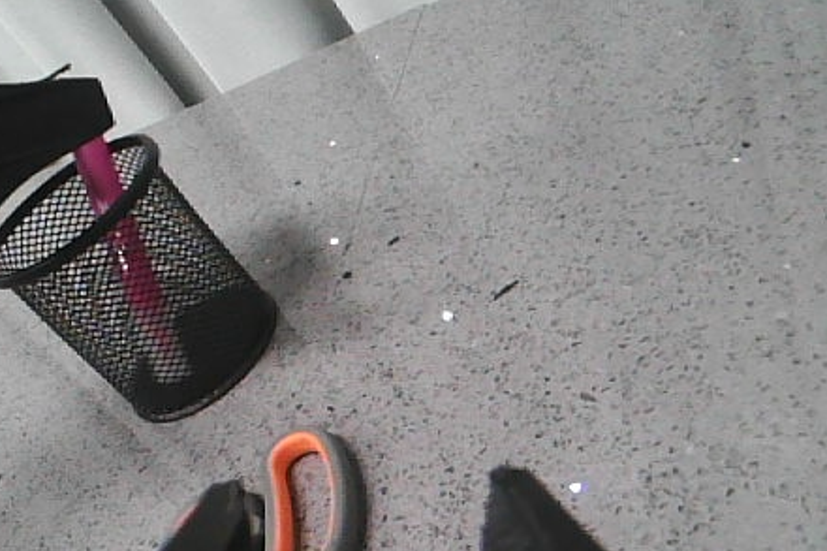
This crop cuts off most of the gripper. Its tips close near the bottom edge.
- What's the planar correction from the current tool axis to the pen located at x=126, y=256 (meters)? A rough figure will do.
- To line the gripper up with the pen located at x=126, y=256 in its own frame, it should move 0.10 metres to the left and 0.05 metres down.
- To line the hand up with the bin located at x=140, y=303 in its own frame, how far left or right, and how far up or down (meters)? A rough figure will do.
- The gripper should go 0.09 metres to the left and 0.07 metres down.
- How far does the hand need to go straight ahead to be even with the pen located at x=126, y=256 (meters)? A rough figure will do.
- Something like 0.26 metres.
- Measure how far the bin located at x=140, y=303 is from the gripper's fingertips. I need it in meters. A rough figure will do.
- About 0.29 metres from the bin located at x=140, y=303.
